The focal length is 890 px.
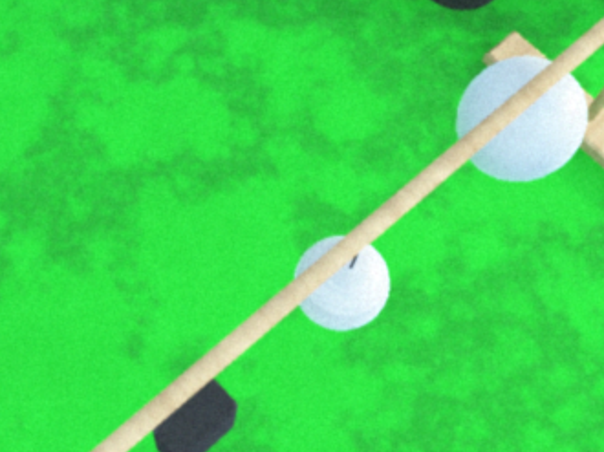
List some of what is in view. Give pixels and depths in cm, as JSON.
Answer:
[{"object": "plug", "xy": [196, 425], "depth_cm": 34.5}, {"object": "ball", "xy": [533, 130], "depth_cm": 40.2}]

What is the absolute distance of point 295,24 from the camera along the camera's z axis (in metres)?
0.652

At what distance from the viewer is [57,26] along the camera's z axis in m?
0.631

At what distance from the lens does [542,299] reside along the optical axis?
1.926 ft

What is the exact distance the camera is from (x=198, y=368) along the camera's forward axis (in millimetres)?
320

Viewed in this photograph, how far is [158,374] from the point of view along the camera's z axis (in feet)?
1.765
